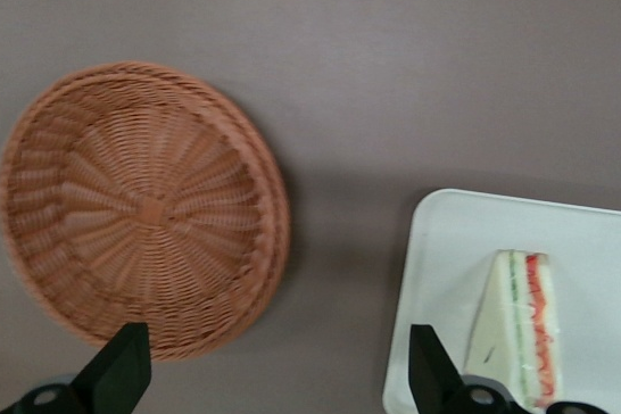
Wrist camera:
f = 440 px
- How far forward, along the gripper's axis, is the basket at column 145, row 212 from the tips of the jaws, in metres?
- The basket at column 145, row 212 lies ahead of the gripper tips, along the gripper axis, by 0.296 metres.
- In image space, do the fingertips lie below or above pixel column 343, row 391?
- In the frame, the fingertips are above pixel column 343, row 391.
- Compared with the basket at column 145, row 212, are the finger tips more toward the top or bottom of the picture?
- The finger tips are closer to the bottom edge than the basket at column 145, row 212.
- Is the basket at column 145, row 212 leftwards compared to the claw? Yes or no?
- yes
